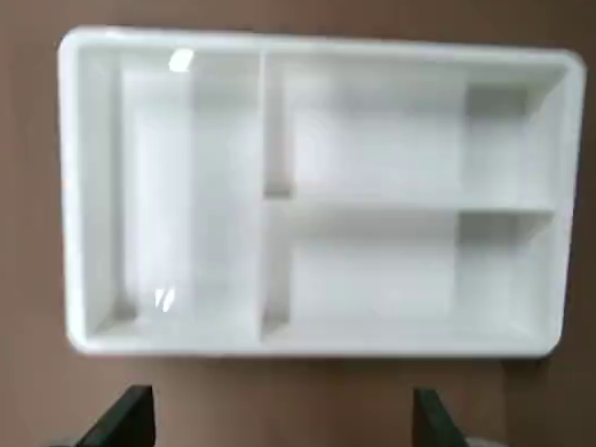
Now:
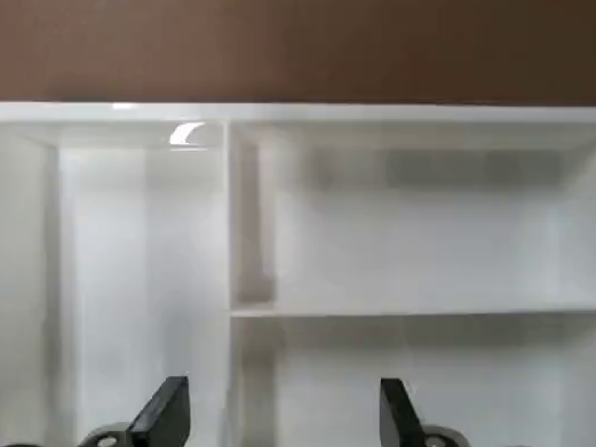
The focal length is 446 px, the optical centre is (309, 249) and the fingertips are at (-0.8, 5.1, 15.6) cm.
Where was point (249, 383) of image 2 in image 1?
[272, 259]
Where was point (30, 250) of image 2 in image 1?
[103, 154]
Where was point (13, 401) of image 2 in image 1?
[96, 272]
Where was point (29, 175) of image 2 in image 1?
[103, 91]
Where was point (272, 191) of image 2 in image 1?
[295, 109]
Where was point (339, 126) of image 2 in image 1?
[351, 58]
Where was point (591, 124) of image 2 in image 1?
[549, 64]
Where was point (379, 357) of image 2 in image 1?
[372, 246]
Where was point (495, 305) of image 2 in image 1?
[462, 205]
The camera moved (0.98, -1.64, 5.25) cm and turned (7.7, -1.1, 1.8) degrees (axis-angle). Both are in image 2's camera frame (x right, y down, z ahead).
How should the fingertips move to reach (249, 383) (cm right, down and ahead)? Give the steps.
Match in image 1: (272, 259)
Lens distortion: small
Corrected for the turn = (272, 259) rotated by (-7.7, 1.1, -1.8) degrees = (282, 320)
Disparity in y = 320 - 383 = -63 px
Pixels from centre = 320 - 249 = 71 px
Depth = (focal length × move down - pixels from centre × move ahead) / disparity = (446 × (-1.64) - 71 × 5.25) / (-63) = (-731.44 - 372.75) / (-63) = -1104.19 / (-63) = 17.5 cm
Right of the camera = (x - centre x) × depth / focal length = (249 - 309) × 17.5 / 446 = -2.4 cm
Down from the camera = (y - centre y) × depth / focal length = (383 - 249) × 17.5 / 446 = 5.3 cm
Offset = (right, down, depth) - fingertips = (-2.4, 5.3, 17.5) - (-0.8, 5.1, 15.6) = (-1.6, 0.2, 1.9) cm
Between the fingers? no
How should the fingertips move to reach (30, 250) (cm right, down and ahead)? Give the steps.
Match in image 1: (103, 154)
Lens distortion: small
Corrected for the turn = (103, 154) rotated by (-7.7, 1.1, -1.8) degrees = (115, 222)
Disparity in x = 115 - 30 = 85 px
Pixels from centre = 115 - 309 = -194 px
Depth = (focal length × move right - pixels from centre × move ahead) / disparity = (446 × 0.98 - (-194) × 5.25) / 85 = (437.08 - (-1018.5)) / 85 = 1455.58 / 85 = 17.1 cm
Right of the camera = (x - centre x) × depth / focal length = (30 - 309) × 17.1 / 446 = -10.7 cm
Down from the camera = (y - centre y) × depth / focal length = (250 - 249) × 17.1 / 446 = 0.0 cm
Offset = (right, down, depth) - fingertips = (-10.7, 0.0, 17.1) - (-0.8, 5.1, 15.6) = (-9.9, -5.1, 1.5) cm
Between the fingers? no
